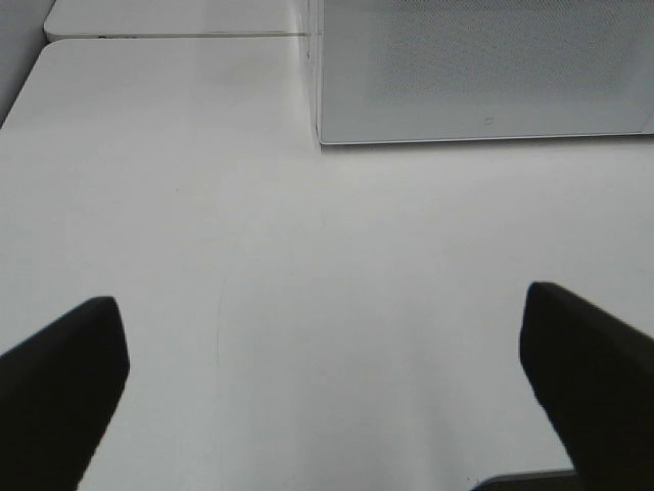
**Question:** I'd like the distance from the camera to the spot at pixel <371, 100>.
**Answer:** Approx. 49.1 cm

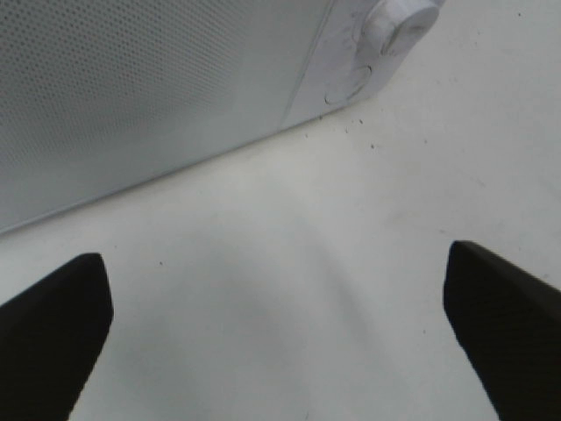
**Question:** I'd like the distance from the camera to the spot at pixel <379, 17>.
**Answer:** Approx. 22.3 cm

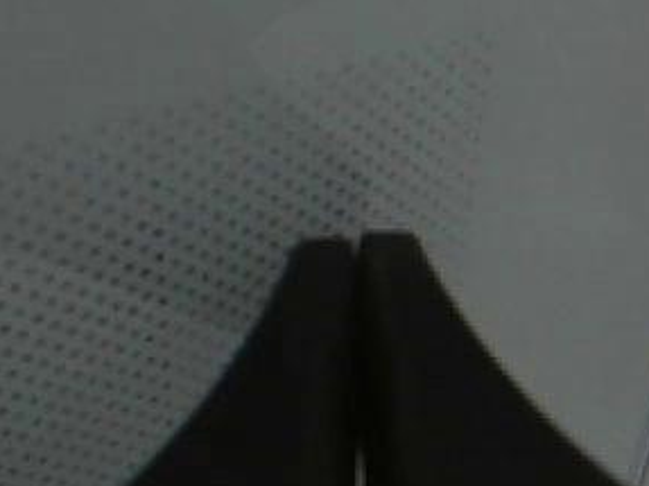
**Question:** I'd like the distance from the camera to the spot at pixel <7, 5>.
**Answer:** Approx. 9.2 cm

